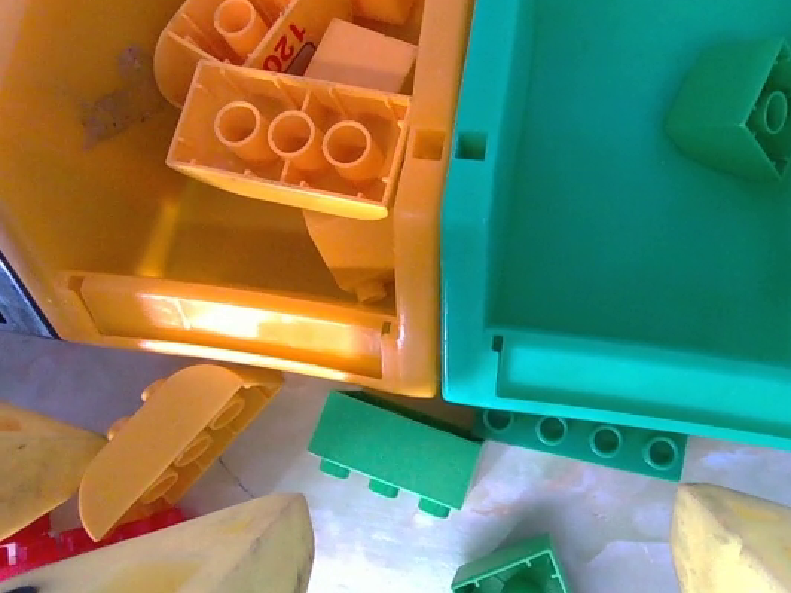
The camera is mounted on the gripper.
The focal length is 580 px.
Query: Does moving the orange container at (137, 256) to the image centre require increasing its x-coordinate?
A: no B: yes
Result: B: yes
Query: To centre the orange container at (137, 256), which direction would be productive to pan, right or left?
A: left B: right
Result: A: left
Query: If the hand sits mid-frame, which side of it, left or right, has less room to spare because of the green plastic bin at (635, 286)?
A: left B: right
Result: B: right
